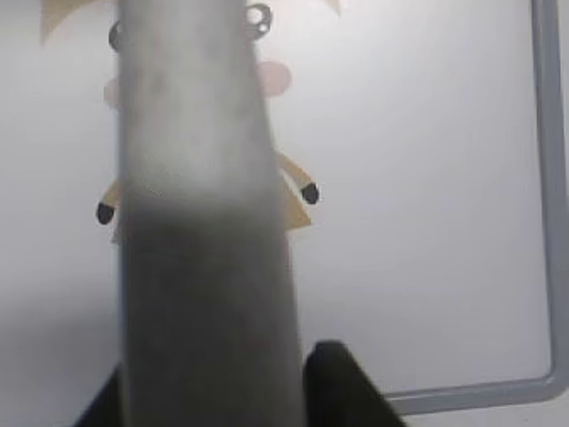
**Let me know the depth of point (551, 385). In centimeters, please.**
27.2 cm.

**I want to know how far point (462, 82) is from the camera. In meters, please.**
0.259 m.

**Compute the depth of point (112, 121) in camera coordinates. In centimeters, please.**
25.3 cm.

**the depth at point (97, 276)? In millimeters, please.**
258 mm.

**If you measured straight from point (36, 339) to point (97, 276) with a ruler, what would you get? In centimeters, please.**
2.8 cm.

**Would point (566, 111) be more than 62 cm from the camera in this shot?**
No.

